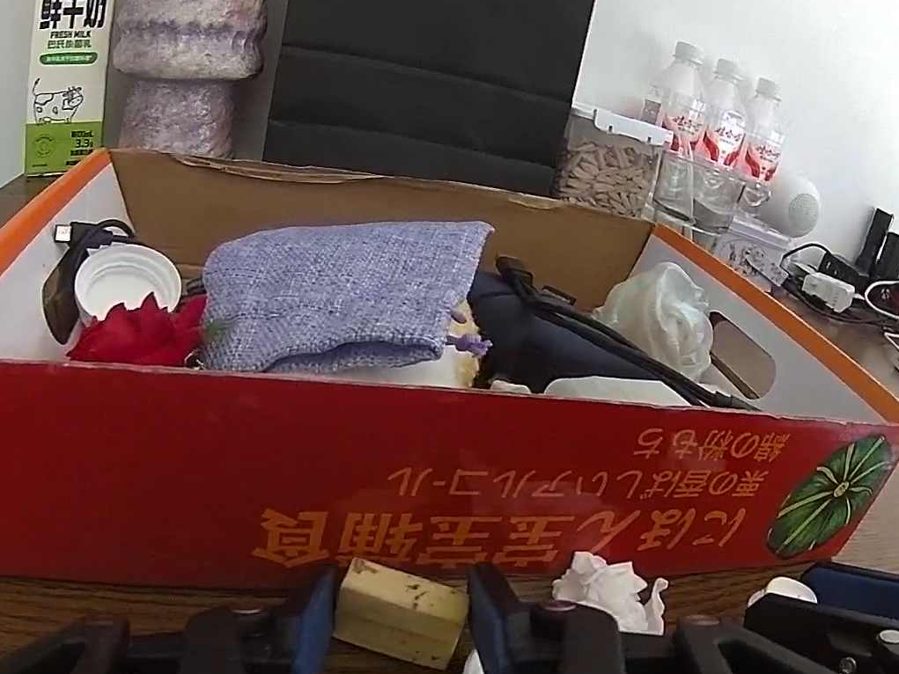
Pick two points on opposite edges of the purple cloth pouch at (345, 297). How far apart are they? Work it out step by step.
Real size: about 8.7 cm
Opposite edges: (205, 306), (469, 291)
Size in the image = sqrt((469 - 205)^2 + (306 - 291)^2) = 264 px
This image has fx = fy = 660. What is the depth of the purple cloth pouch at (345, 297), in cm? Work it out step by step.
Depth = focal length * real size / size in the image = 660 * 8.7 / 264 = 21.7 cm
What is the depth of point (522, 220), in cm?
36.2
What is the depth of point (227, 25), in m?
0.445
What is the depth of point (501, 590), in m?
0.121
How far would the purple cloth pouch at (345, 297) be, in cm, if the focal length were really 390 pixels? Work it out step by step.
Depth = focal length * real size / size in the image = 390 * 8.7 / 264 = 12.9 cm
